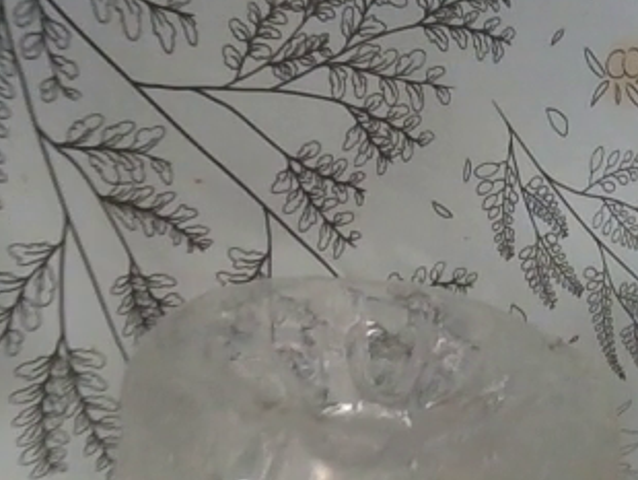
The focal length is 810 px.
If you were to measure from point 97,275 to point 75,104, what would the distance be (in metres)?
0.02

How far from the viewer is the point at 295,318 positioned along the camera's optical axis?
130 millimetres

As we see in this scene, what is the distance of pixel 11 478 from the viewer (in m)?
0.12

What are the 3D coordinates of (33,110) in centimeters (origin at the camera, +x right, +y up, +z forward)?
(-3.8, 1.7, 10.8)

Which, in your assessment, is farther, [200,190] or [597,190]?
[597,190]

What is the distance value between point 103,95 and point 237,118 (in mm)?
20

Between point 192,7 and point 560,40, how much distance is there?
6.6 centimetres

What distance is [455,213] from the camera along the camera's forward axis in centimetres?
14.2

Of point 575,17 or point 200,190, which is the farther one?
point 575,17

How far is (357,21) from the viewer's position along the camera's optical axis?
0.411 feet

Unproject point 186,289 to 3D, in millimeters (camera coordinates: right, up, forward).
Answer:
(-20, -8, 123)

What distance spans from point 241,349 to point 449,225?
43mm

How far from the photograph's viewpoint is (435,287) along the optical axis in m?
0.14

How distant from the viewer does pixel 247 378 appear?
0.409 ft

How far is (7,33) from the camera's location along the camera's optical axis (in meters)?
0.10

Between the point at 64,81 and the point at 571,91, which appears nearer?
the point at 64,81

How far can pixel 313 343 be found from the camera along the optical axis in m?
0.13
